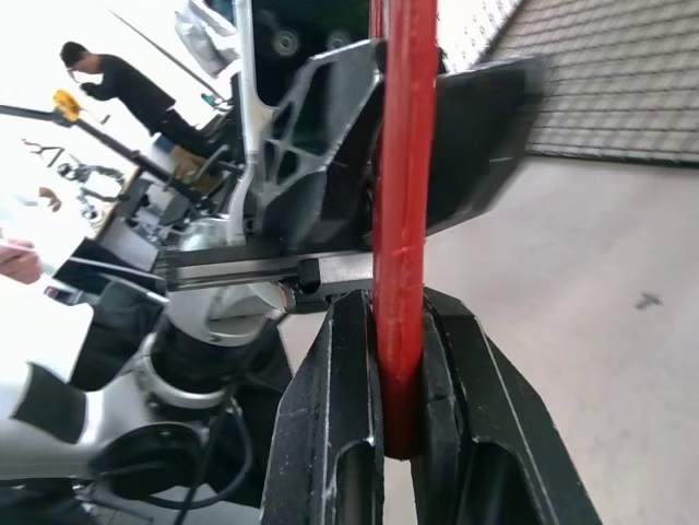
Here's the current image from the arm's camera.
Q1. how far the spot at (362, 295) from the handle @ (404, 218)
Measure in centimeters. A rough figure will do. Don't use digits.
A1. Two centimetres

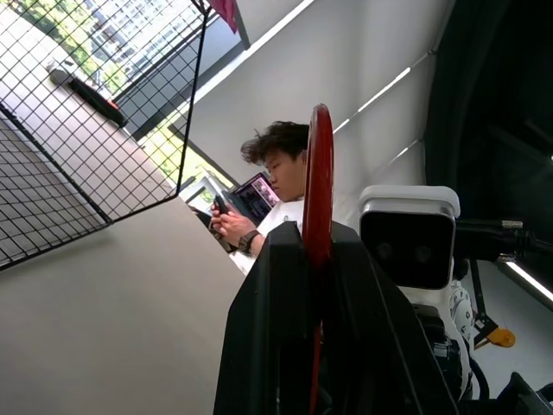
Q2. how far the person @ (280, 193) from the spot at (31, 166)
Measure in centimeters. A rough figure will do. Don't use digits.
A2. Seventy-five centimetres

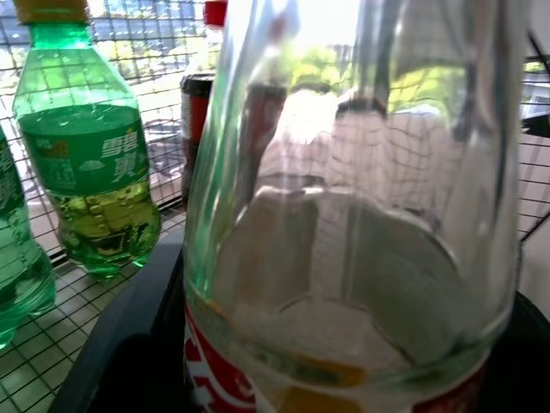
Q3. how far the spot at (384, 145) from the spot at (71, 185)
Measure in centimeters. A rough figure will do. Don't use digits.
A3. Eighteen centimetres

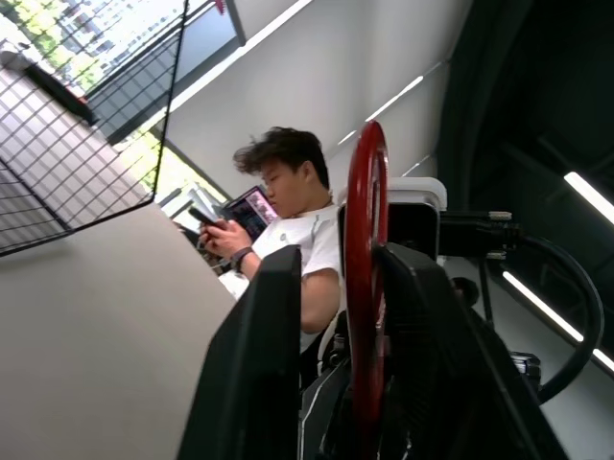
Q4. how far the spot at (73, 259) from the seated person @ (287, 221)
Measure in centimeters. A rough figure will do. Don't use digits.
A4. Seventy-four centimetres

